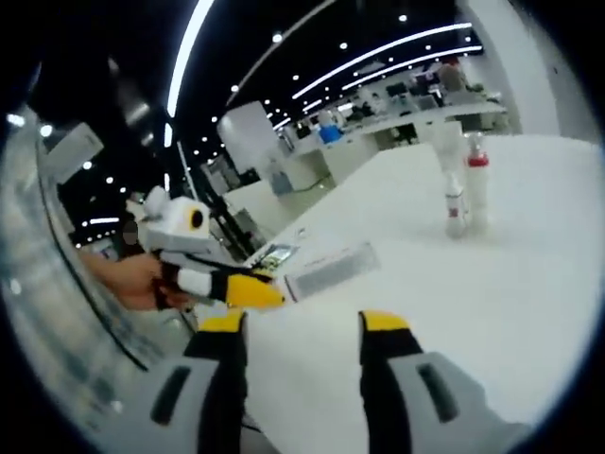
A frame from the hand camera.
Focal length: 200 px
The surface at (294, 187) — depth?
I'd say 3997 millimeters.
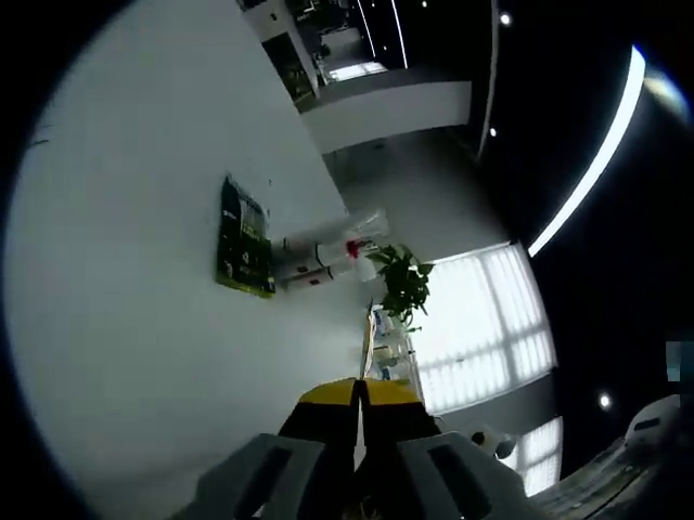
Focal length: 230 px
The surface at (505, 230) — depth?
I'd say 2487 millimeters.
